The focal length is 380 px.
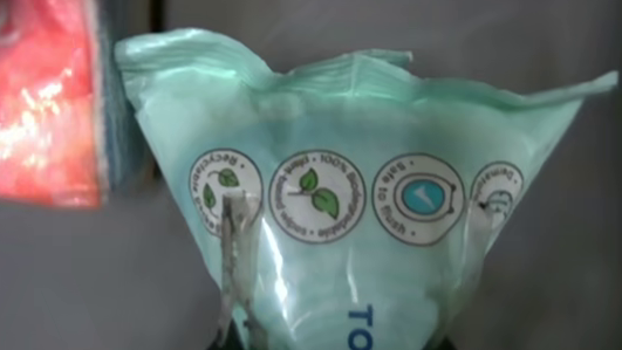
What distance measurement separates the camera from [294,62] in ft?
0.391

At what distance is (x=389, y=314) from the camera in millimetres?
68

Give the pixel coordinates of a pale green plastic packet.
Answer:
[357, 184]

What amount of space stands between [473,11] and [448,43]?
0.013 m

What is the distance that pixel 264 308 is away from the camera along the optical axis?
7.2 centimetres

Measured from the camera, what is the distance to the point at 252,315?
72mm

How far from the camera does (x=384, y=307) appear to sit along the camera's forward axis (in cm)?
6.8

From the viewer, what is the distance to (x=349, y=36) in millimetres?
119

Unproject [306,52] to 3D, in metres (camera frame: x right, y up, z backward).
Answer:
(-0.001, 0.038, -0.119)

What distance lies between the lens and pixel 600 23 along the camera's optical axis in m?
0.118

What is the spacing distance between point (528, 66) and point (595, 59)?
2.3cm

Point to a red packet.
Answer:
(24, 84)

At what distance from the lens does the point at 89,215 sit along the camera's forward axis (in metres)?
0.123

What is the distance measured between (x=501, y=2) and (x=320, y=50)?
0.196ft

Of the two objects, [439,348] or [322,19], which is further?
[322,19]

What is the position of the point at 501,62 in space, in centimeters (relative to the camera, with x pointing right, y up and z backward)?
(6.2, 3.7, -12.0)

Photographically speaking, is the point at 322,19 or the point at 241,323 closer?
the point at 241,323
